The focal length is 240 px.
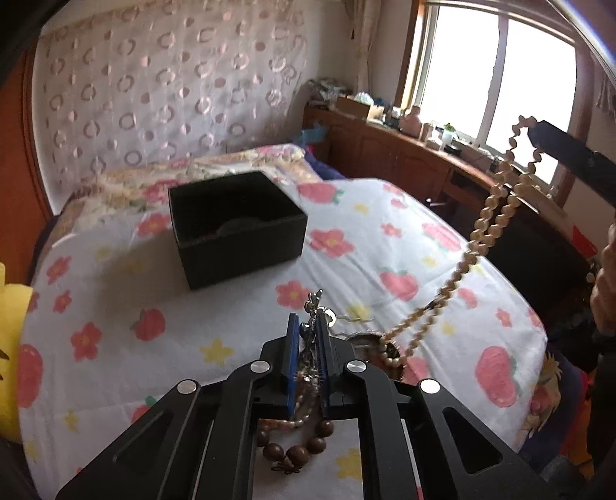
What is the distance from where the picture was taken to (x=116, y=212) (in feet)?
2.33

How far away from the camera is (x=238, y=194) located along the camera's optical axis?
0.974 ft

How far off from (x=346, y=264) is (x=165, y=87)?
196.5cm

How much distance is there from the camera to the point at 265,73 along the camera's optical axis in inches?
59.49

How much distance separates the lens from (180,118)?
143.5cm

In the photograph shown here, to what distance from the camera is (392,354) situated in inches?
7.12

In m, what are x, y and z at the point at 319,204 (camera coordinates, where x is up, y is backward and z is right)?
(0.089, -0.364, 0.018)

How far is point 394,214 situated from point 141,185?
3.609 ft

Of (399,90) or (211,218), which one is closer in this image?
(211,218)

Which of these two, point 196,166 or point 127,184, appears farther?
point 196,166

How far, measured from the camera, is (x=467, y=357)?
19.1cm

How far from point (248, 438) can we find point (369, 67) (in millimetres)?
2432

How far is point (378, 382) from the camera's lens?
6.9 cm

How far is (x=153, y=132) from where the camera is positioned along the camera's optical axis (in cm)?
137.0

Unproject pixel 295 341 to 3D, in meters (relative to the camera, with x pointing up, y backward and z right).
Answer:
(-0.034, -0.097, -0.005)

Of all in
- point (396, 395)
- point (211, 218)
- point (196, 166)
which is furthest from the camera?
point (196, 166)

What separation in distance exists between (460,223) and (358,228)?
5.063 feet
